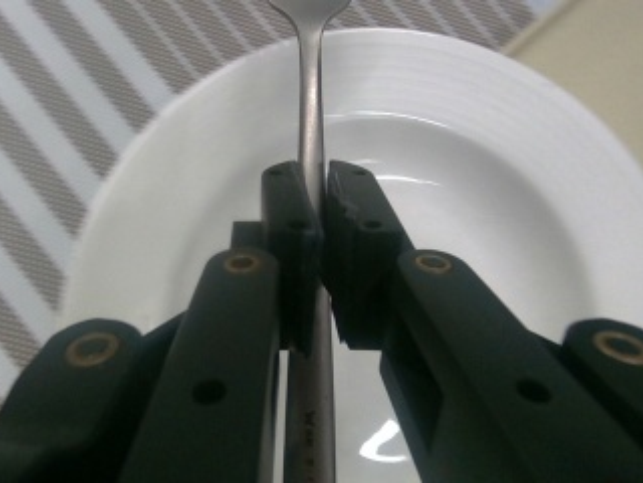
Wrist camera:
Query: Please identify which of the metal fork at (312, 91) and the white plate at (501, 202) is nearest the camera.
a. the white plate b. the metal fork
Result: b. the metal fork
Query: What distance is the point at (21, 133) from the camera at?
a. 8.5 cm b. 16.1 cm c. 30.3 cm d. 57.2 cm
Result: b. 16.1 cm
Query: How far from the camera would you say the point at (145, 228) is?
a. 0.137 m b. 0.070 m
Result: a. 0.137 m
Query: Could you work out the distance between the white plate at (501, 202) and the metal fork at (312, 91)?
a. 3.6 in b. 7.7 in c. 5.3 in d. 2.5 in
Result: a. 3.6 in
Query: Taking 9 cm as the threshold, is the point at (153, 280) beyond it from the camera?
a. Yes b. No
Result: a. Yes
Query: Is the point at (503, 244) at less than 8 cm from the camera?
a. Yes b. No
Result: b. No
